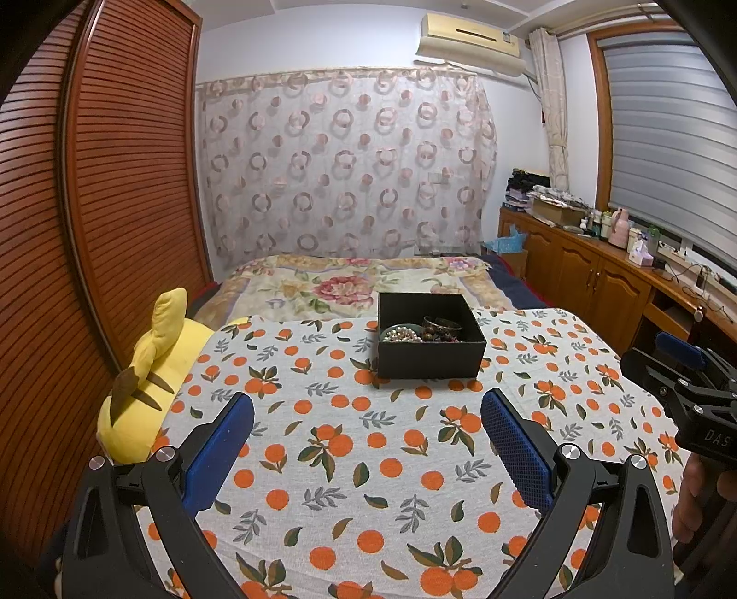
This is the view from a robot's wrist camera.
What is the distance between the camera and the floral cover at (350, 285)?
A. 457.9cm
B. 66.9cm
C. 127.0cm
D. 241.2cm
C
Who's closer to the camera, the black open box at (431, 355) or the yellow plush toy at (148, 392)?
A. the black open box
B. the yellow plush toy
A
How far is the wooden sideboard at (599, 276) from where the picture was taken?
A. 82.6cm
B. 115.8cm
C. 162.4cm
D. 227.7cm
B
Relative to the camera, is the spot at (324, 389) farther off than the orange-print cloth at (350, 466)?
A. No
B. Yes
B
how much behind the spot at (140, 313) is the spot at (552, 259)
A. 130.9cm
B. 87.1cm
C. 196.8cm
B
